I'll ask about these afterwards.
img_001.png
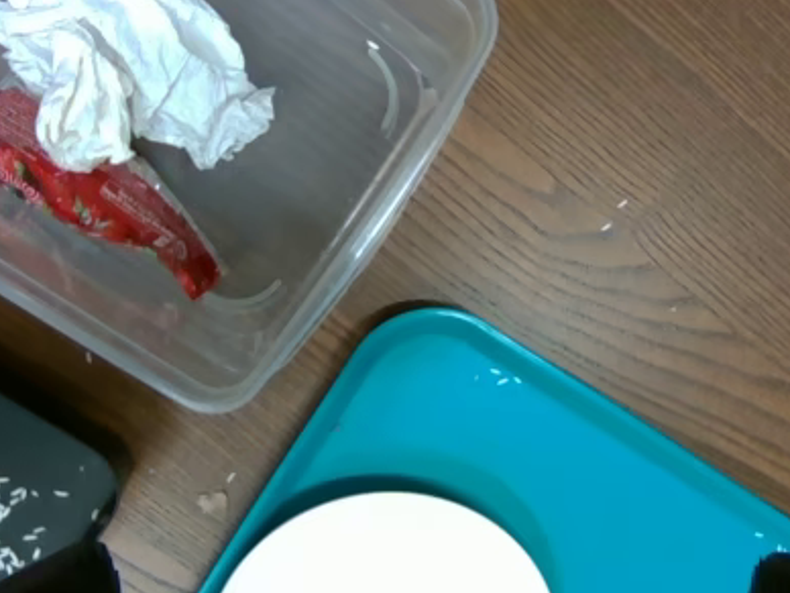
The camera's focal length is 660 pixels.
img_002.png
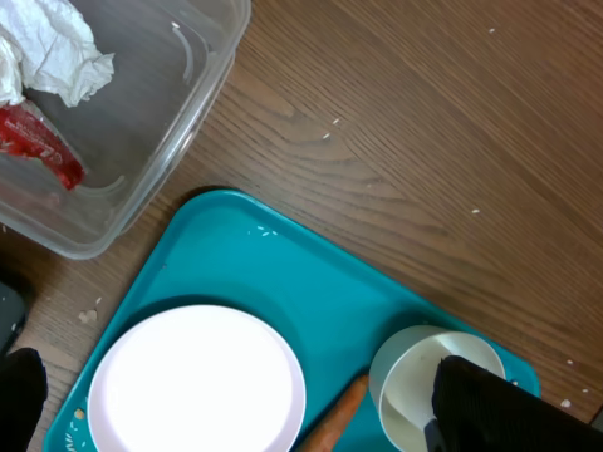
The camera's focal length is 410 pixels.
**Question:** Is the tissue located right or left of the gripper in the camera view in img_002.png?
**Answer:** Left

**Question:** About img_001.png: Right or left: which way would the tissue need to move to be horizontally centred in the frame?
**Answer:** Right

